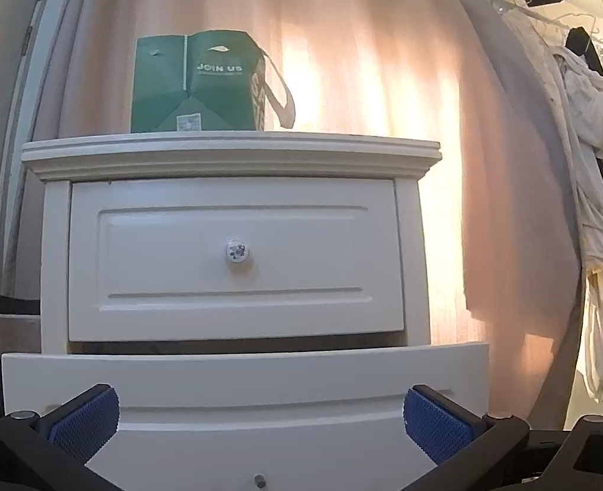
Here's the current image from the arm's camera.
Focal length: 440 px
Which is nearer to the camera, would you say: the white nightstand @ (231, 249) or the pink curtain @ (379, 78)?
the white nightstand
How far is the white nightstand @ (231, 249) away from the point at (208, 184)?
0.089 m
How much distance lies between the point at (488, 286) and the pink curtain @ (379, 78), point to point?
0.608 m
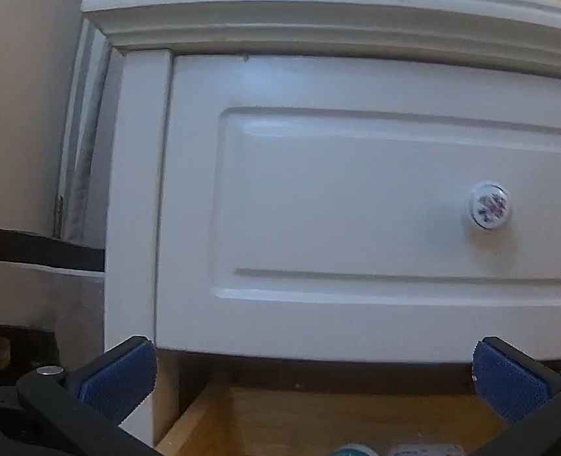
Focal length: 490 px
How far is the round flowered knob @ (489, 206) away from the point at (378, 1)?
0.136 m
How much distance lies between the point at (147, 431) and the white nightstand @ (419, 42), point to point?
0.298 m
